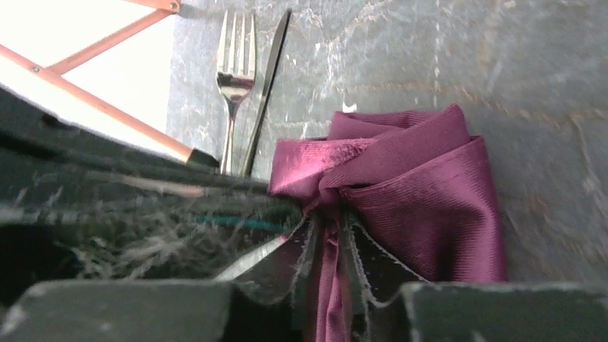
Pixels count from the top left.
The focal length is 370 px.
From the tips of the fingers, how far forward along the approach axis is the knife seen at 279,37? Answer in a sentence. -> Moving straight along its axis, the tool tip reaches the level of the knife seen at 279,37 after 5.1 in.
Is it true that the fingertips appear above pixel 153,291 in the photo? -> Yes.
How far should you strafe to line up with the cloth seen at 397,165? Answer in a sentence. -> The off-center distance of the cloth seen at 397,165 from the gripper centerline is 0.8 in right.
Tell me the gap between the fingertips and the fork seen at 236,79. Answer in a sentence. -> Measured at the fingertips, my distance to the fork seen at 236,79 is 7.0 in.
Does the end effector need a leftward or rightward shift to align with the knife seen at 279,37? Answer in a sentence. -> With the gripper as reference, the knife seen at 279,37 sits to the left.
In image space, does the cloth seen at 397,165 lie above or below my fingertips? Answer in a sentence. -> The cloth seen at 397,165 appears above the fingertips in the photo.
